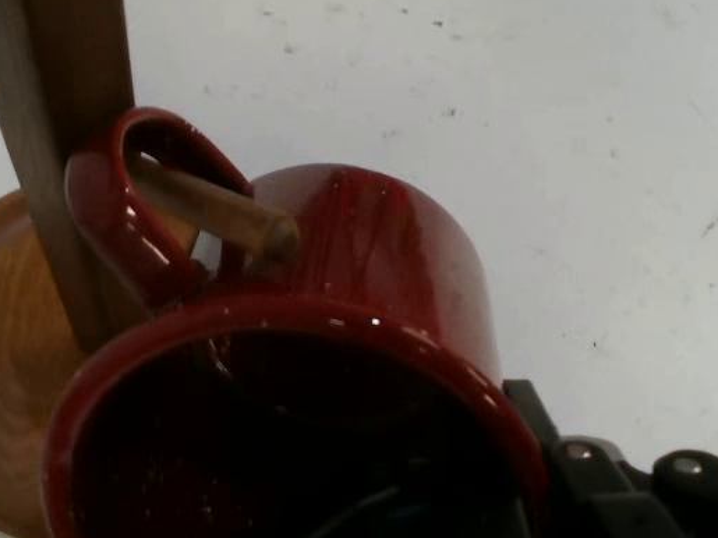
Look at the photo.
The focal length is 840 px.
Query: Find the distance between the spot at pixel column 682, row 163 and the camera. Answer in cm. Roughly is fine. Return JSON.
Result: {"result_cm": 40}
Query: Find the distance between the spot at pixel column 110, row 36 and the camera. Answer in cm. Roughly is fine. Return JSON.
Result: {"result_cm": 15}
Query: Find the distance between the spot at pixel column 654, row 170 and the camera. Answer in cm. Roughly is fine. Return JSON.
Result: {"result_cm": 40}
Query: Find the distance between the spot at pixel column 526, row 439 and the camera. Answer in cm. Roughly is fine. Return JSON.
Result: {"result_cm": 14}
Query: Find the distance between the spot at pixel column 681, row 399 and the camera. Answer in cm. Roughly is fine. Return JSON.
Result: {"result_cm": 34}
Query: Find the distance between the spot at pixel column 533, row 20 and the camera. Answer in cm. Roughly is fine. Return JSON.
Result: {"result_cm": 43}
